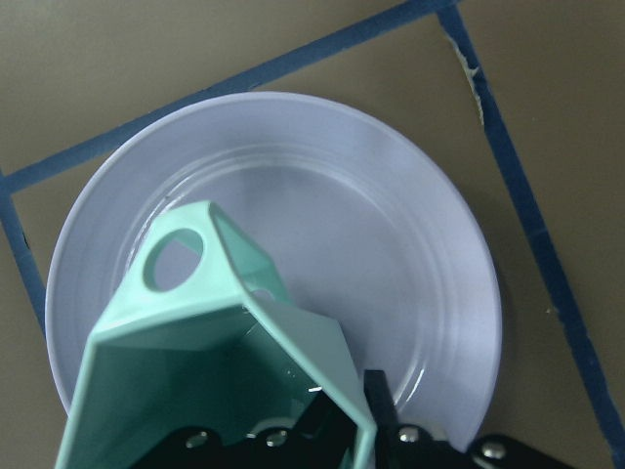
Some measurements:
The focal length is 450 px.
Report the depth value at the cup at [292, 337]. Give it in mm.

Approx. 132 millimetres.

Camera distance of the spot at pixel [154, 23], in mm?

Approx. 224 millimetres.

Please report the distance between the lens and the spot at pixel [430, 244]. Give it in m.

Approx. 0.201 metres.

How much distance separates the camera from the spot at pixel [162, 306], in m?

Approx. 0.136 metres.

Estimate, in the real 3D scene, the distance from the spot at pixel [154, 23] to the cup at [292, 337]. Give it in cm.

Approx. 17.8 centimetres.

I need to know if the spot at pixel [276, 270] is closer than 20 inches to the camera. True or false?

True.

